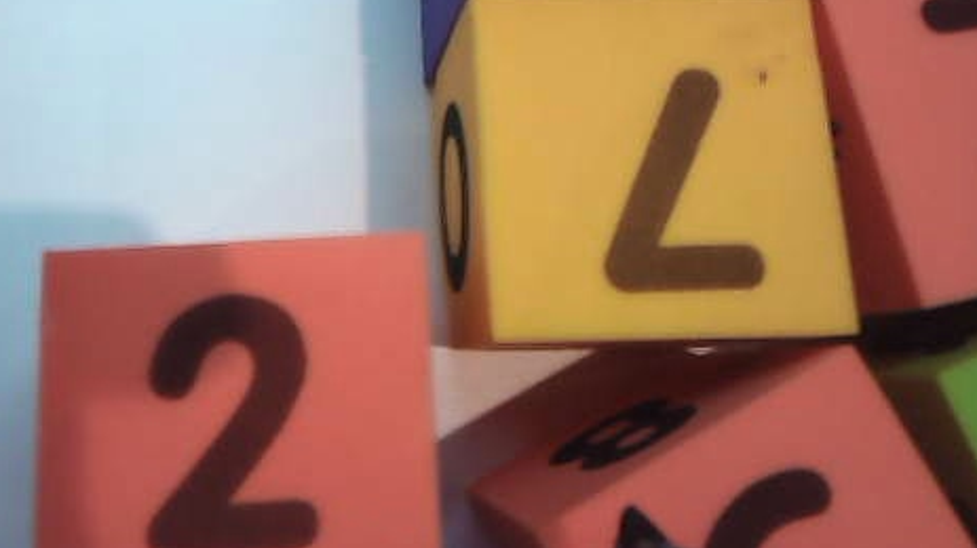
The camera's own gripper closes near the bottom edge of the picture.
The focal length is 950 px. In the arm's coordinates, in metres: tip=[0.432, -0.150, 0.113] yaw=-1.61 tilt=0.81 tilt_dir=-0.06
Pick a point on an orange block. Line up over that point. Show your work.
Orange block: pixel (241, 502)
Where the gripper would land: (281, 525)
Offset right in the image ≈ -0.005 m
Offset up in the image ≈ 0.003 m
Image right, in the arm's axes = (cos(yaw), sin(yaw)) = (cos(-1.61), sin(-1.61)) = (-0.039, -0.999)
Image up, in the arm's axes = (-sin(yaw), cos(yaw)) = (0.999, -0.039)
Move = offset right × image right + offset up × image up = -0.005 × (-0.039, -0.999) + 0.003 × (0.999, -0.039) = (0.003, 0.005) m
Target = tip + move = (0.432, -0.150) + (0.003, 0.005) = (0.435, -0.145) m
Distance to move = √(0.003² + 0.005²) = 0.006 m
Already lined up (within 0.02 m)? 0.006 < 0.02, so yes
